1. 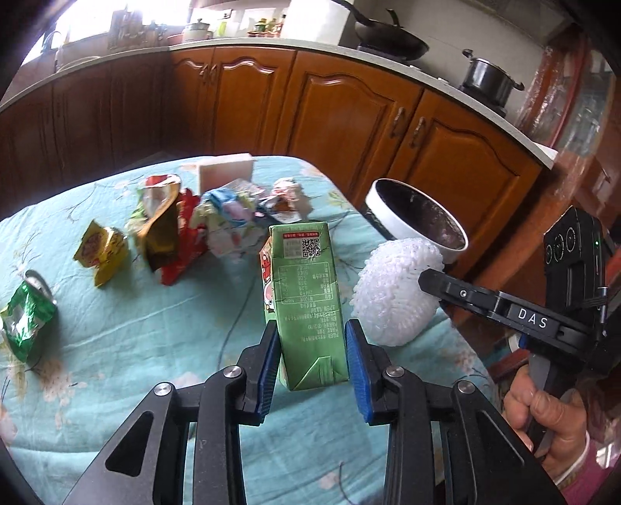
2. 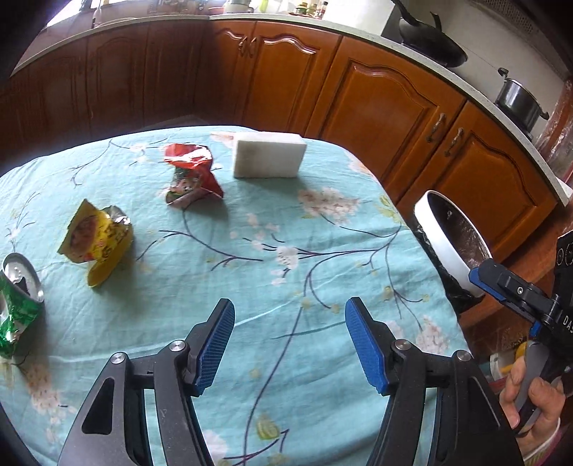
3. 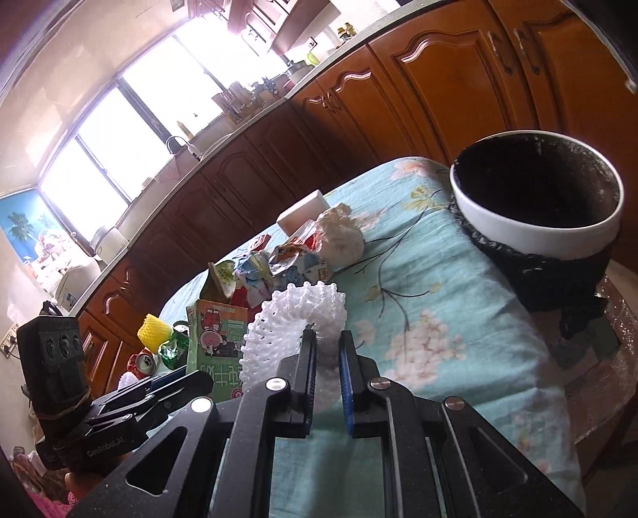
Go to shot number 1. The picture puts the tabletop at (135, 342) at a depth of 0.154 meters.
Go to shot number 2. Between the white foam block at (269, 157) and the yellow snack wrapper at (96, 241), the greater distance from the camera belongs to the white foam block.
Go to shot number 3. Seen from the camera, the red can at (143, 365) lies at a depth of 0.402 meters.
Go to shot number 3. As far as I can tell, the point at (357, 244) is 0.262 meters from the camera.
